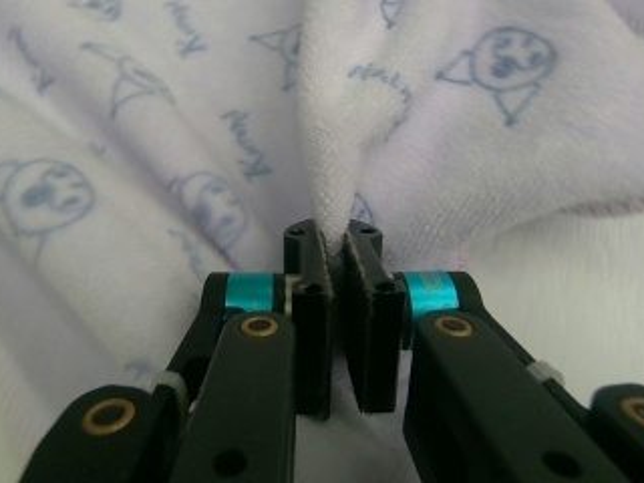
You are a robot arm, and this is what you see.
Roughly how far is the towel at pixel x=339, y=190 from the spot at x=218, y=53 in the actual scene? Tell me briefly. About 7.5 cm, straight-line.
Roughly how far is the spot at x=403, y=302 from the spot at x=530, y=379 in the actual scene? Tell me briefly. About 2.2 cm, straight-line.
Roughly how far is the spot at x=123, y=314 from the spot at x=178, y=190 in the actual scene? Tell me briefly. About 3.6 cm, straight-line.
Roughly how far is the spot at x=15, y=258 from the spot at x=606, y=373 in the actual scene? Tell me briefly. About 15.6 cm, straight-line.
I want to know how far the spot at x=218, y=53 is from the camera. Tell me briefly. Roughly 14.2 cm.
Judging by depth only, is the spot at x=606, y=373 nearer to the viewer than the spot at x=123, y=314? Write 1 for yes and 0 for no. 0
